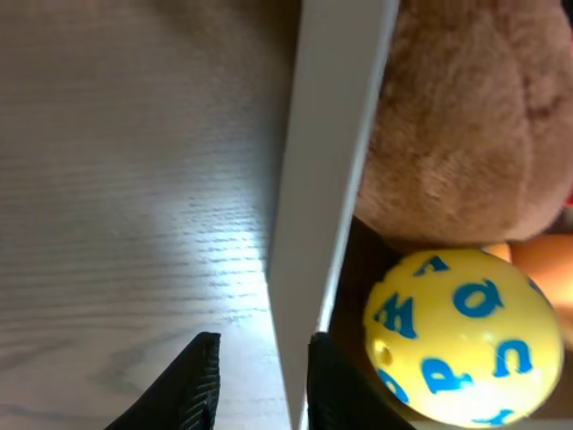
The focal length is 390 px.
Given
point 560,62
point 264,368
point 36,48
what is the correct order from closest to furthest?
point 560,62
point 36,48
point 264,368

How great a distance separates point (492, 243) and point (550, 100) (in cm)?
4.9

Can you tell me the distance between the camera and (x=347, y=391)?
6.7 cm

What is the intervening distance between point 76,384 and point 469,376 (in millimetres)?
226

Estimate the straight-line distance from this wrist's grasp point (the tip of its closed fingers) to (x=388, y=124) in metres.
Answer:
0.078

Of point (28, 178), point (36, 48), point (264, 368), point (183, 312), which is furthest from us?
point (264, 368)

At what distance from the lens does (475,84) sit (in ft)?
0.379

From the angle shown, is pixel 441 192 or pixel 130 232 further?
pixel 130 232

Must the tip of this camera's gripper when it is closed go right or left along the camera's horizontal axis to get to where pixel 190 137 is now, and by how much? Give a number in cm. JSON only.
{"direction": "left", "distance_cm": 3.9}

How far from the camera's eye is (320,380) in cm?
7.2

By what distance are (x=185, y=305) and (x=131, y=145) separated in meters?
0.097

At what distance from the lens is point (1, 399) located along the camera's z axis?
0.229 metres

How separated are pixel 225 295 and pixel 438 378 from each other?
129 mm

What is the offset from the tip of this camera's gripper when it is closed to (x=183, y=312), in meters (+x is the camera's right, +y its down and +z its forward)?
(-0.053, 0.023, 0.130)

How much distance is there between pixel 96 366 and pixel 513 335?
0.223m

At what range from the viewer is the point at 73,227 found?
0.193 m

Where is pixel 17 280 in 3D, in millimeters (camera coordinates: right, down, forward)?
(-147, 36, 199)

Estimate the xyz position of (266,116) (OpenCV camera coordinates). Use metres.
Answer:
(-0.010, -0.047, 0.187)

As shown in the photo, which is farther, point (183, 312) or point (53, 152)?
point (183, 312)

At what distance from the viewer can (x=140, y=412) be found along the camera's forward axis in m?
0.059

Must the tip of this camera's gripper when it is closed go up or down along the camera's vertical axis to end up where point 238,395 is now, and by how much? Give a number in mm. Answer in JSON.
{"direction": "down", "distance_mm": 88}

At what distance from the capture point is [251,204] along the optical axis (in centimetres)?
20.4

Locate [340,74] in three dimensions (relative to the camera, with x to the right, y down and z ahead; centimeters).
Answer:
(1.4, -3.7, 10.4)

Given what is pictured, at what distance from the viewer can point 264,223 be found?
210mm

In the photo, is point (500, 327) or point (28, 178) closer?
point (500, 327)

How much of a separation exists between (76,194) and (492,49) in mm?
182

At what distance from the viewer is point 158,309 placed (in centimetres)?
22.1
